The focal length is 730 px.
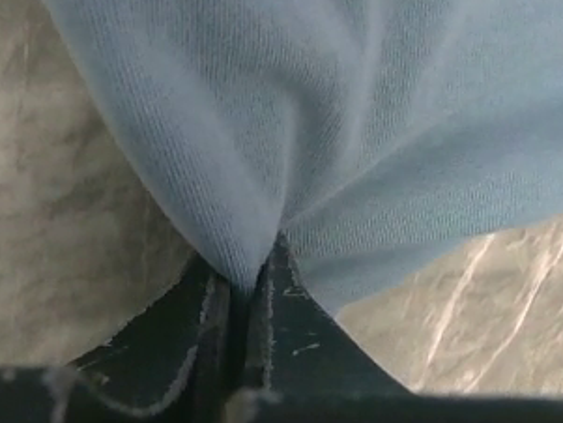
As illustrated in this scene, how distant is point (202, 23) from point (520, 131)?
3.35 inches

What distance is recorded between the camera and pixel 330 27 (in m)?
0.14

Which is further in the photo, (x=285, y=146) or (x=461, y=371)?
(x=461, y=371)

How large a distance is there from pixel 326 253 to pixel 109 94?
60 millimetres

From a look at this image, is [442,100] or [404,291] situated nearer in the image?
[442,100]

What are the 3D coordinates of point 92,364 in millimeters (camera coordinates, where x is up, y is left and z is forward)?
(-17, 21, 83)

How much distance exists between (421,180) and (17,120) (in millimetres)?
86

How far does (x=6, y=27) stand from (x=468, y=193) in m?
0.11

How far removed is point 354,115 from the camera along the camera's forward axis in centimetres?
14.5

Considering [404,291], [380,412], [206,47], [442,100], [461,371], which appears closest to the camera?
[380,412]

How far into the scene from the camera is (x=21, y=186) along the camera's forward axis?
131 millimetres

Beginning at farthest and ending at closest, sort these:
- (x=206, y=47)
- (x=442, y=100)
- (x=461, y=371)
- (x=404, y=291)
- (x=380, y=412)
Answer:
1. (x=461, y=371)
2. (x=404, y=291)
3. (x=442, y=100)
4. (x=206, y=47)
5. (x=380, y=412)

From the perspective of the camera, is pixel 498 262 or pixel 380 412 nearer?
pixel 380 412

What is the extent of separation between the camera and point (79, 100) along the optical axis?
129mm

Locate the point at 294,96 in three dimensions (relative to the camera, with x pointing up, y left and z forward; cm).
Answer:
(2.2, -0.2, 13.7)

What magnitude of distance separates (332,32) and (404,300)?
0.259 ft

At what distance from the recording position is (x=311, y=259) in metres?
0.16

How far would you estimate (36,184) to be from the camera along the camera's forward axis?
132 mm

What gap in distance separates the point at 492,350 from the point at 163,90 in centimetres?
13.2

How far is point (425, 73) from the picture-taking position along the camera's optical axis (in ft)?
0.49

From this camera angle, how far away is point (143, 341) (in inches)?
3.52

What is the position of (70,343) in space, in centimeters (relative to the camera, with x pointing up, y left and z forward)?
(-2.6, 4.2, 14.9)

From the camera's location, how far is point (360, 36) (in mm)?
139
